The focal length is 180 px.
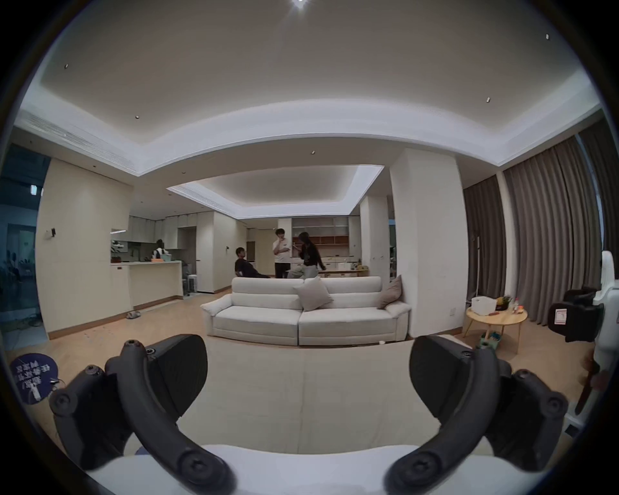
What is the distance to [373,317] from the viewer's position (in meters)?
1.932

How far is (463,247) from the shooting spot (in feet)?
5.699

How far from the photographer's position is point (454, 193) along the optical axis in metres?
1.761

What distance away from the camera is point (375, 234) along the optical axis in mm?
3829

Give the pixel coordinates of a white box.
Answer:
[485,305]

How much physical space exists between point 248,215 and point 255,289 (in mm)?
3806

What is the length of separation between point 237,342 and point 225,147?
2.393 m

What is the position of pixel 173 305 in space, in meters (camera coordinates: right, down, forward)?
(-3.047, 1.276, 3.234)

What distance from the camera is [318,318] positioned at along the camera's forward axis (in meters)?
2.047

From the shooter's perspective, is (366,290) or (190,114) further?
(366,290)

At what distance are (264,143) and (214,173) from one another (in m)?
1.146

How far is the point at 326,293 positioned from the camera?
245.6cm

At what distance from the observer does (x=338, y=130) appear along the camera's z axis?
68.37 inches

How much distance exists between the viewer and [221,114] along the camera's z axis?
1.607m

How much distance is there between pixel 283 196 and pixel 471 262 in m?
4.784

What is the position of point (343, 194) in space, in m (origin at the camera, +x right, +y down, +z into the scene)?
(0.902, -1.430, 4.712)

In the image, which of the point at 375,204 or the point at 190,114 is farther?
the point at 375,204

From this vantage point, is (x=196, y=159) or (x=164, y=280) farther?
(x=164, y=280)
